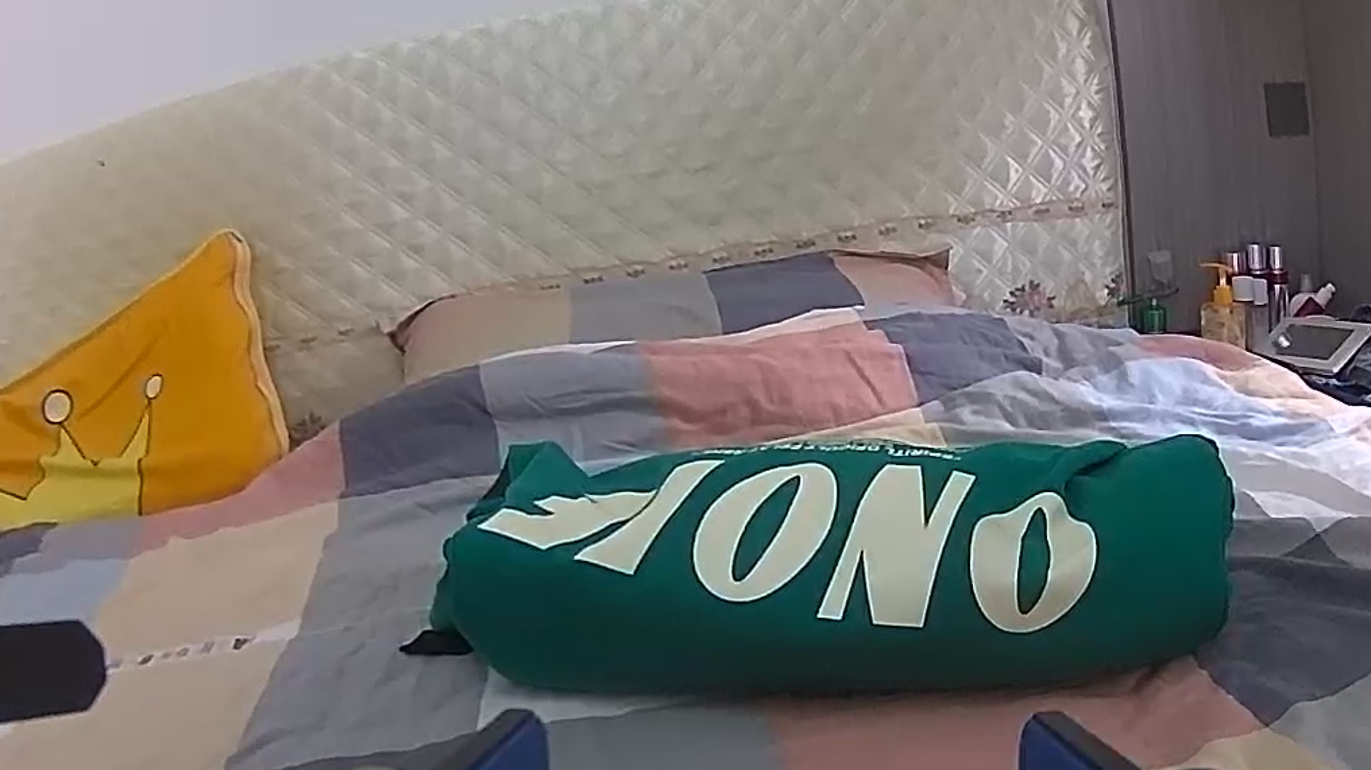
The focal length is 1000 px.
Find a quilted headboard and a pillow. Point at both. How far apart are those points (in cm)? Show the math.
Quilted headboard: pixel (912, 108), depth ≈ 128.7 cm
Pillow: pixel (733, 297), depth ≈ 118.2 cm
Gap in the image plane ≈ 37.5 cm
Depth gap = 128.7 − 118.2 = 10.5 cm
Straight-line distance = √(gap in the image plane² + depth gap²) = √(37.5² + 10.5²) = 38.9 cm
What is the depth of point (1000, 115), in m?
1.31
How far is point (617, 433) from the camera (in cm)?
96.1
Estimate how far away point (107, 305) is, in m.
1.16
